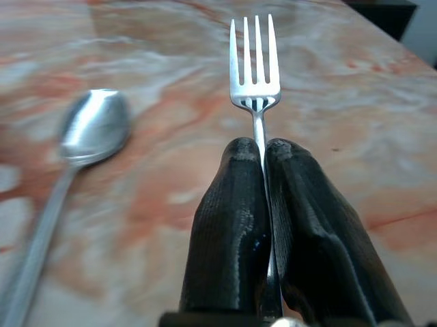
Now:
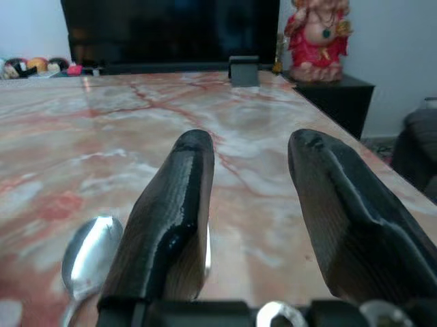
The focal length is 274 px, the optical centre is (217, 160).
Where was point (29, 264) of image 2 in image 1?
[23, 135]
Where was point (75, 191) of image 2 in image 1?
[74, 72]
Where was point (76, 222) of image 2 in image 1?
[76, 99]
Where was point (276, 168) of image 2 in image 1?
[304, 64]
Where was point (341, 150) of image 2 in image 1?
on the gripper
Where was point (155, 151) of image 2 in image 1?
[164, 41]
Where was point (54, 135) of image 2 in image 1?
[51, 19]
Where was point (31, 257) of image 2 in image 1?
[25, 129]
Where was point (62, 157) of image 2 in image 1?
[59, 40]
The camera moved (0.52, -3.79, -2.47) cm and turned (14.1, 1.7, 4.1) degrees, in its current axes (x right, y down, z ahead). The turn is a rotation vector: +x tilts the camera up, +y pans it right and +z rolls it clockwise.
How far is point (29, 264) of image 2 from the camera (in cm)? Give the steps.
Same point in image 1: (23, 135)
Lens distortion: small
Corrected for the turn = (23, 135) rotated by (-14.1, -1.7, -4.1) degrees = (9, 218)
Disparity in y = 218 - 264 = -46 px
Pixels from centre = 218 - 160 = 58 px
Depth = (focal length · move down - pixels from centre · move ahead) / disparity = (274 · (-3.79) - 58 · (-2.47)) / (-46) = (-1038.46 - (-143.26)) / (-46) = -895.2 / (-46) = 19.5 cm
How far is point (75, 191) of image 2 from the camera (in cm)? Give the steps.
Same point in image 1: (74, 72)
Lens distortion: small
Corrected for the turn = (74, 72) rotated by (-14.1, -1.7, -4.1) degrees = (66, 152)
Disparity in y = 152 - 191 = -39 px
Pixels from centre = 152 - 160 = -8 px
Depth = (focal length · move down - pixels from centre · move ahead) / disparity = (274 · (-3.79) - (-8) · (-2.47)) / (-39) = (-1038.46 - 19.76) / (-39) = -1058.22 / (-39) = 27.1 cm
